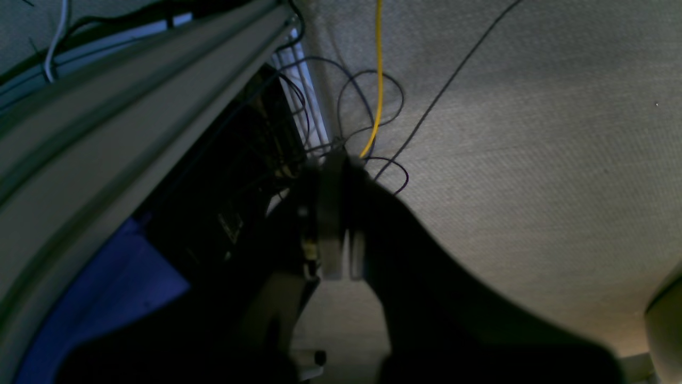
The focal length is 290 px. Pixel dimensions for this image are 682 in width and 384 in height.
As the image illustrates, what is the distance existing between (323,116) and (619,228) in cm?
64.9

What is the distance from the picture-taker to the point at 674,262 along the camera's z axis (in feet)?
2.104

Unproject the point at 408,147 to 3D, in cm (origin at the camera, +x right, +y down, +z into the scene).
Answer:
(12.3, -8.1, 53.1)

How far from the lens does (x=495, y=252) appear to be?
2.164 feet

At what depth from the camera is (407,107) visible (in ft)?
1.660

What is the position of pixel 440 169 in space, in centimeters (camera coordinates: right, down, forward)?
(18.9, -4.2, 55.4)

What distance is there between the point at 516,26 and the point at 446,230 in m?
0.387

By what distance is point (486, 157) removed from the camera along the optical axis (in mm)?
534

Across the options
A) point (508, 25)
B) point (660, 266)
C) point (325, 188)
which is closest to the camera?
point (325, 188)

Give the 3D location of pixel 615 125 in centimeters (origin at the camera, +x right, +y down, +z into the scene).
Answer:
(46.4, -11.3, 48.7)

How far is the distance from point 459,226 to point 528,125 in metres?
0.238

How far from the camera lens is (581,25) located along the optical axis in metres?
0.412

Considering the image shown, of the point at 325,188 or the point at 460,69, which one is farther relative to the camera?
the point at 460,69

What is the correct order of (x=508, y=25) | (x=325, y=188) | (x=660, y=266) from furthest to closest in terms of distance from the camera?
(x=660, y=266)
(x=508, y=25)
(x=325, y=188)

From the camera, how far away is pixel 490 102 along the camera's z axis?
47.9cm

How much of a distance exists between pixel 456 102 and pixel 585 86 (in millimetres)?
198

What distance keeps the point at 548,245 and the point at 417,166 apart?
14.22 inches

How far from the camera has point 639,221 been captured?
58.5cm

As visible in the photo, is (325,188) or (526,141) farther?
(526,141)

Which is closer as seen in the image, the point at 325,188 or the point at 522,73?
the point at 325,188

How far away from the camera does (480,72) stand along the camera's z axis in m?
0.455

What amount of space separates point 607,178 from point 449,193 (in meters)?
0.286

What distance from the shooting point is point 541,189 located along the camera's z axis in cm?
56.0
